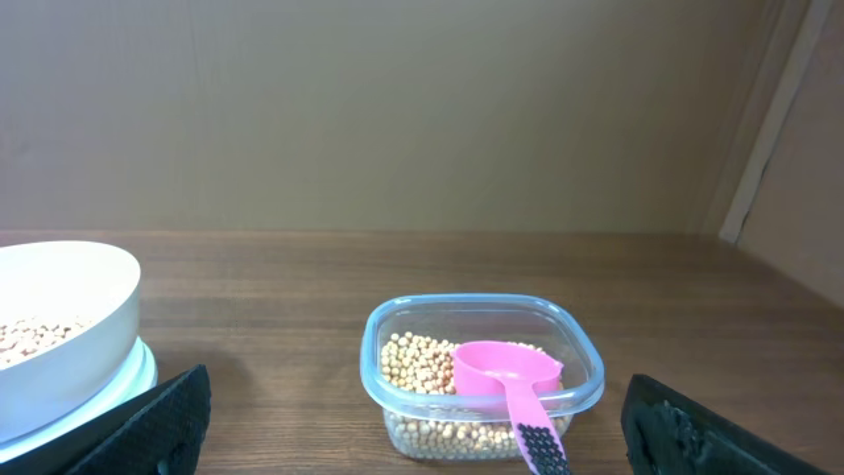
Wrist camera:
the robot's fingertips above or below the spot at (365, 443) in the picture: Above.
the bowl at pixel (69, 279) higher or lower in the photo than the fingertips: Higher.
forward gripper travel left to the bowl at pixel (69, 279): 22.0 centimetres.
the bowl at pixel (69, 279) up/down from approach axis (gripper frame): Down: 10.0 centimetres.
